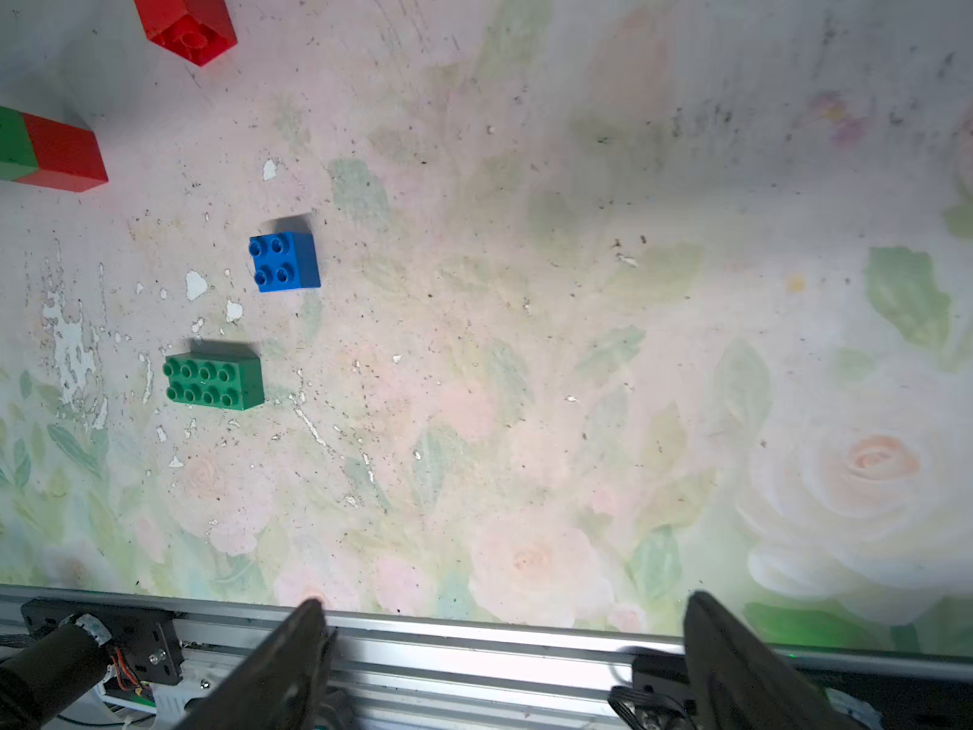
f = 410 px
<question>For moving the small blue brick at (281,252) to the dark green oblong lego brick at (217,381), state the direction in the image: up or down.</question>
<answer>down</answer>
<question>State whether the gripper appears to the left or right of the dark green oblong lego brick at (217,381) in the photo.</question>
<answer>right</answer>
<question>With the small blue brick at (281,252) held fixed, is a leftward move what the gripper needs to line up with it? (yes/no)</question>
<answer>Yes.</answer>
